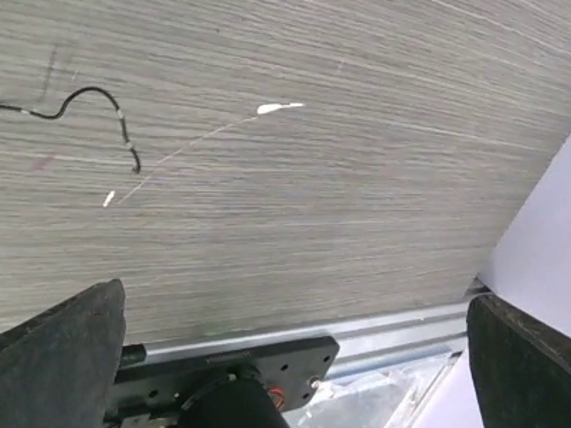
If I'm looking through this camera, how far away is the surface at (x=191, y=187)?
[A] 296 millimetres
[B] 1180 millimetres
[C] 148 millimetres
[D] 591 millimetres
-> A
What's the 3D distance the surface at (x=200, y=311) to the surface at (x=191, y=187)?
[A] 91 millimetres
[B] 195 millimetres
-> A
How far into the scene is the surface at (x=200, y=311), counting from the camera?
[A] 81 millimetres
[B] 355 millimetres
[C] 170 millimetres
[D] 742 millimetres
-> B
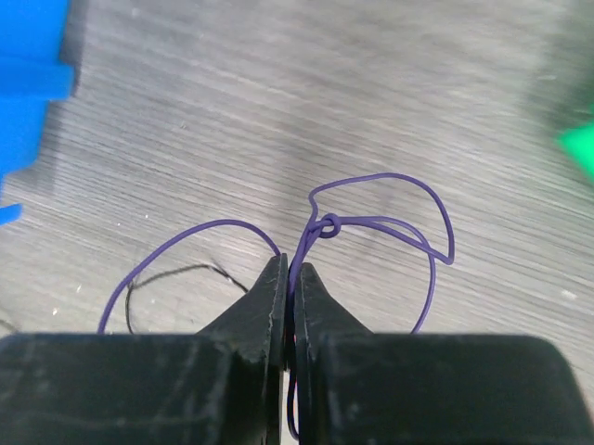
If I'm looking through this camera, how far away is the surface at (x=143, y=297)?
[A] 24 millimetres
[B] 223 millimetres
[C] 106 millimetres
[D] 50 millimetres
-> B
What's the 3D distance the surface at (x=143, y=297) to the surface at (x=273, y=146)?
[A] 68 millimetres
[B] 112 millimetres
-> B
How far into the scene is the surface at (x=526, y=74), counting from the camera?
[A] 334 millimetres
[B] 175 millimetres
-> B
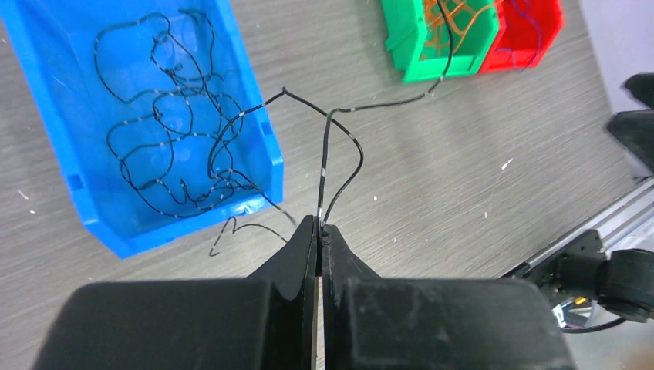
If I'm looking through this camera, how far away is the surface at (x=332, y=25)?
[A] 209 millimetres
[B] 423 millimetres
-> B
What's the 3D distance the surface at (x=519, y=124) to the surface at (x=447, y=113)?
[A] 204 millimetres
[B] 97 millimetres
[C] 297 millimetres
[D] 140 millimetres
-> D
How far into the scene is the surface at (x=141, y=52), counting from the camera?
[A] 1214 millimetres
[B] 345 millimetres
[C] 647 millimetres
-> B
